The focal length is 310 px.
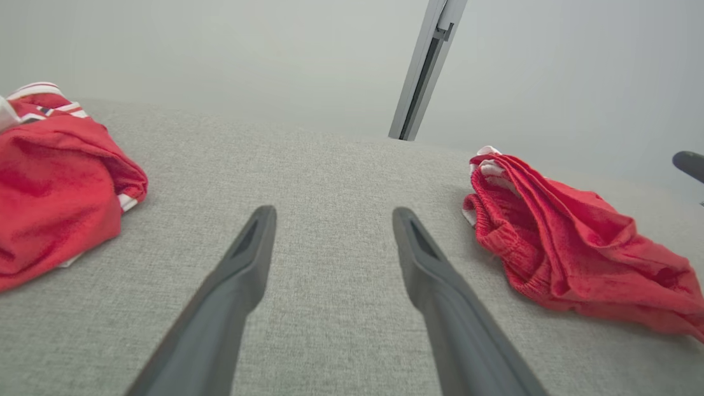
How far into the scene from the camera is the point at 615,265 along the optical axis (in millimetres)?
204

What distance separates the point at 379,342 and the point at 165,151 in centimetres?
25.7

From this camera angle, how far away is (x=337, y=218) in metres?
0.255

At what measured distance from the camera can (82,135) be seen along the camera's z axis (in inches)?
6.98

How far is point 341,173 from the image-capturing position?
31.7 centimetres

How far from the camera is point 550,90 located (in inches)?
28.38

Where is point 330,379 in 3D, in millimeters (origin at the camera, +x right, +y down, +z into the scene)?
(-11, 92, 159)

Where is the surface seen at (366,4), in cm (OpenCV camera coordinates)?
(2.7, -37.0, 59.2)

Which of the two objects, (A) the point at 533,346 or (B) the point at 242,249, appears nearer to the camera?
(B) the point at 242,249

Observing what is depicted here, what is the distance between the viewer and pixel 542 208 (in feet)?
0.737

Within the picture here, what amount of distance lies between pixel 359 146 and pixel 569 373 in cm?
28.6

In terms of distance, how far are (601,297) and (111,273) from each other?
302 mm

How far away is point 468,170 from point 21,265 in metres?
0.389

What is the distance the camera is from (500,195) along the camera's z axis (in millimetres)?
262

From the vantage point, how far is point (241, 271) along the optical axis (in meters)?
0.077

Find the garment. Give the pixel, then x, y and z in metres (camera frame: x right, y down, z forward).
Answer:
(574, 249), at (0.150, 0.035, 0.212)

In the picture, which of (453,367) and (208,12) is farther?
(208,12)

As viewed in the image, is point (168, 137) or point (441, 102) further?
point (441, 102)
